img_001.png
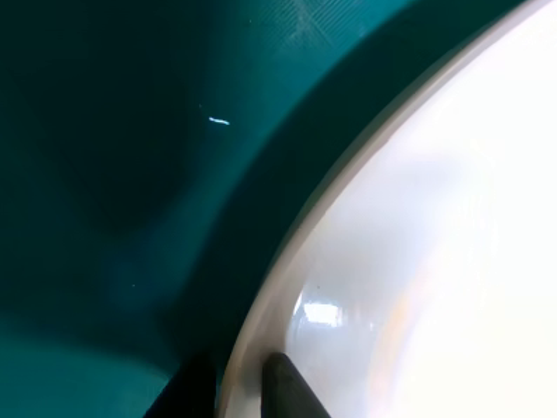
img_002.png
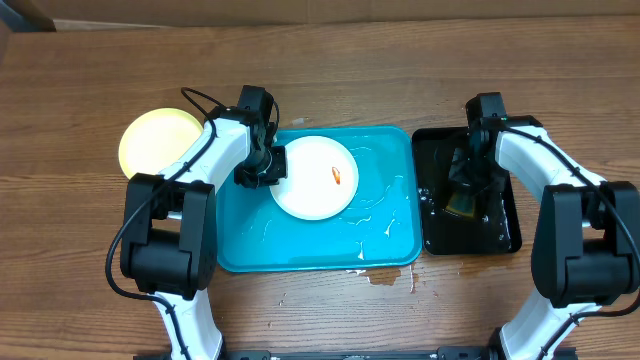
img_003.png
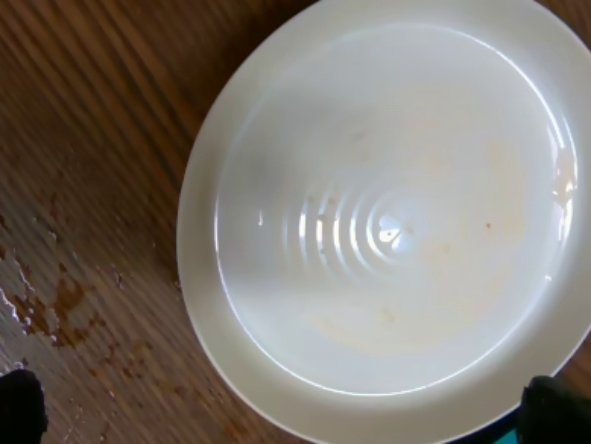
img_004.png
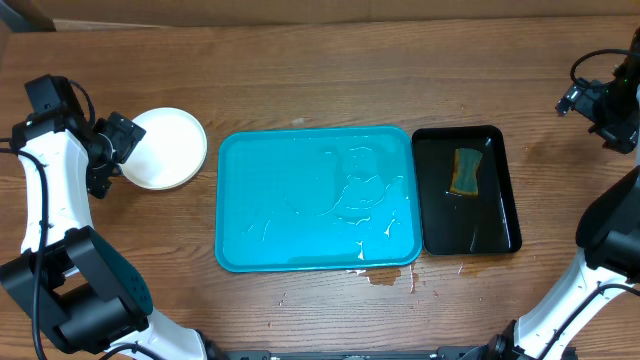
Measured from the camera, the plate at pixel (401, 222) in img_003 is 21.8 centimetres away.
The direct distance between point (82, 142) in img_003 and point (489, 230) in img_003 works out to 17.8 centimetres.
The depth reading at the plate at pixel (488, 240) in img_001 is 9.1 centimetres.
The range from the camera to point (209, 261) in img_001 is 8.1 centimetres.
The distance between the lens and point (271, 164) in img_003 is 19.9 centimetres.
